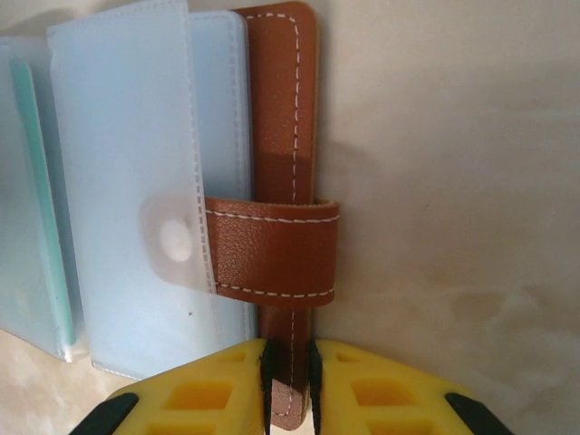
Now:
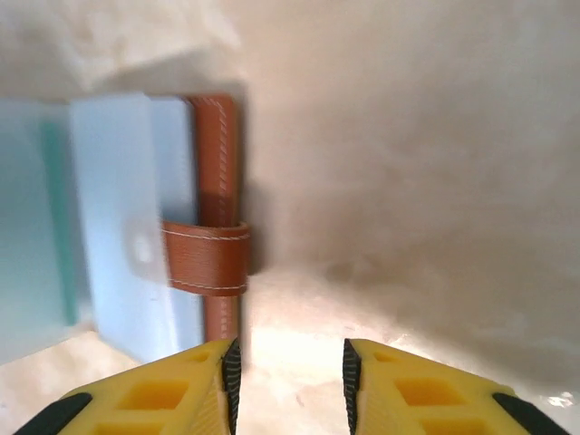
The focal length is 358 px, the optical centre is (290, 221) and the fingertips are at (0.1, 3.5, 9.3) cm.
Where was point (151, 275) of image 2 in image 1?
[188, 277]
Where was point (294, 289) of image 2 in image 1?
[397, 317]
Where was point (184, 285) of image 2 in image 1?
[236, 292]
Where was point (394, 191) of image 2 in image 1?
out of view
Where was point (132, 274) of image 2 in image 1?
[158, 278]
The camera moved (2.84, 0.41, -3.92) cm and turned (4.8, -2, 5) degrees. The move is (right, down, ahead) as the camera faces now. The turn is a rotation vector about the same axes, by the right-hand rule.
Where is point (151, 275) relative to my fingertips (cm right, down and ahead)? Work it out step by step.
Same point in image 1: (188, 277)
Lens distortion: small
Without the rotation = (188, 277) rotated by (-4.8, 2, -5) degrees = (206, 316)
Disparity in x = 206 − 151 = 55 px
Pixels from centre = 206 − 290 = -84 px
Depth = (focal length × move right − pixels from centre × move ahead) ÷ disparity = (358 × 2.84 − (-84) × (-3.92)) ÷ 55 = (1016.72 − 329.28) ÷ 55 = 687.44 ÷ 55 = 12.5 cm
Right of the camera = (x − centre x) × depth ÷ focal length = (151 − 290) × 12.5 ÷ 358 = -4.9 cm
Down from the camera = (y − centre y) × depth ÷ focal length = (275 − 221) × 12.5 ÷ 358 = 1.9 cm
Offset = (right, down, depth) − fingertips = (-4.9, 1.9, 12.5) − (0.1, 3.5, 9.3) = (-5.0, -1.6, 3.2) cm
Would closing now pinch that exact spot? no
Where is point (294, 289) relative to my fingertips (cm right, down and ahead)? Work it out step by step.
Same point in image 1: (397, 317)
Lens distortion: small
Without the rotation = (397, 317) rotated by (-4.8, 2, -5) degrees = (423, 341)
Disparity in x = 423 − 294 = 129 px
Pixels from centre = 423 − 290 = 133 px
Depth = (focal length × move right − pixels from centre × move ahead) ÷ disparity = (358 × 2.84 − 133 × (-3.92)) ÷ 129 = (1016.72 − (-521.36)) ÷ 129 = 1538.08 ÷ 129 = 11.9 cm
Right of the camera = (x − centre x) × depth ÷ focal length = (294 − 290) × 11.9 ÷ 358 = 0.1 cm
Down from the camera = (y − centre y) × depth ÷ focal length = (289 − 221) × 11.9 ÷ 358 = 2.3 cm
Offset = (right, down, depth) − fingertips = (0.1, 2.3, 11.9) − (0.1, 3.5, 9.3) = (0.0, -1.2, 2.6) cm
Would closing now pinch that exact spot? no
